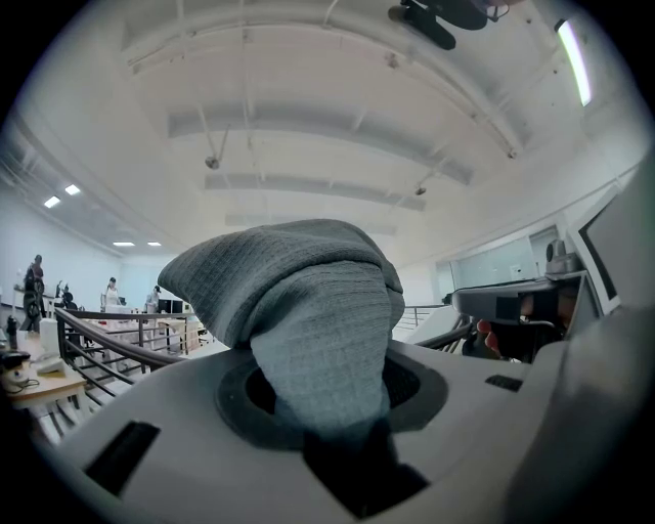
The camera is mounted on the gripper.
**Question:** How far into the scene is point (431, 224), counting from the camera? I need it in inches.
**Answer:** roughly 154.5 in

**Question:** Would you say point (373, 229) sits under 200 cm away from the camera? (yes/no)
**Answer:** no

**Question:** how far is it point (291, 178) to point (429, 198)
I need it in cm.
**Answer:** roughly 349.7 cm

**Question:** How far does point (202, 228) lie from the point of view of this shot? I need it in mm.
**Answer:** roughly 2917 mm

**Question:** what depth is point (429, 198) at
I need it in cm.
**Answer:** roughly 352.2 cm

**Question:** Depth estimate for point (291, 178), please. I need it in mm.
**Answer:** roughly 3019 mm

